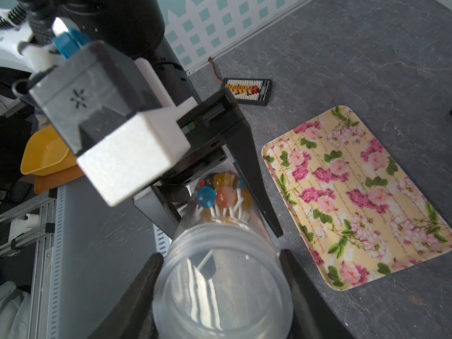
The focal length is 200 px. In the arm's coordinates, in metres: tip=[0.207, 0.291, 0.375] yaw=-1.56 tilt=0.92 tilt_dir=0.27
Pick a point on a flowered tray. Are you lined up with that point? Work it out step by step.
Flowered tray: at (367, 184)
Spot straight below the gripper: (217, 269)
Gap right in the picture ~ 0.191 m
Gap up in the picture ~ 0.118 m
Picture right, in the arm's axes = (cos(yaw), sin(yaw)) = (cos(-1.56), sin(-1.56)) = (0.011, -1.000)
Picture up, in the arm's axes = (-sin(yaw), cos(yaw)) = (1.000, 0.011)
Move = gap right * picture right + gap up * picture up = 0.191 * (0.011, -1.000) + 0.118 * (1.000, 0.011) = (0.120, -0.190) m
Goal = tip + move = (0.207, 0.291) + (0.120, -0.190) = (0.327, 0.101) m
Distance to move = sqrt(0.120**2 + (-0.190)**2) = 0.225 m
Lined up (within 0.02 m)? 0.225 >= 0.02, so no
